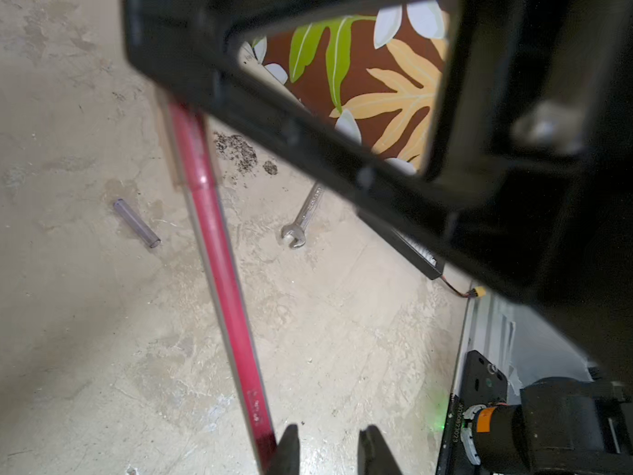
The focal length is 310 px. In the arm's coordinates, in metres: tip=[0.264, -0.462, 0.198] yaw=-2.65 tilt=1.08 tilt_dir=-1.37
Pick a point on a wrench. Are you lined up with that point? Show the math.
Wrench: pixel (294, 229)
Spot straight below the gripper: (215, 457)
Error right in the picture ≈ 0.045 m
Error up in the picture ≈ 0.209 m
Picture right, in the arm's axes = (cos(yaw), sin(yaw)) = (cos(-2.65), sin(-2.65)) = (-0.882, -0.472)
Picture up, in the arm's axes = (-sin(yaw), cos(yaw)) = (0.472, -0.882)
Move = error right × picture right + error up × picture up = 0.045 × (-0.882, -0.472) + 0.209 × (0.472, -0.882) = (0.059, -0.206) m
New position = tip + move = (0.264, -0.462) + (0.059, -0.206) = (0.323, -0.668) m
Distance to move = √(0.059² + (-0.206)²) = 0.214 m
Lined up (within 0.02 m)? 0.214 ≥ 0.02, so no
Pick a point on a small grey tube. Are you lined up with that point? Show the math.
Small grey tube: pixel (121, 206)
Spot straight below the gripper: (215, 457)
Error right in the picture ≈ -0.113 m
Error up in the picture ≈ 0.173 m
Picture right, in the arm's axes = (cos(yaw), sin(yaw)) = (cos(-2.65), sin(-2.65)) = (-0.882, -0.472)
Picture up, in the arm's axes = (-sin(yaw), cos(yaw)) = (0.472, -0.882)
Move = error right × picture right + error up × picture up = -0.113 × (-0.882, -0.472) + 0.173 × (0.472, -0.882) = (0.181, -0.099) m
New position = tip + move = (0.264, -0.462) + (0.181, -0.099) = (0.445, -0.561) m
Distance to move = √(0.181² + (-0.099)²) = 0.206 m
Lined up (within 0.02 m)? 0.206 ≥ 0.02, so no
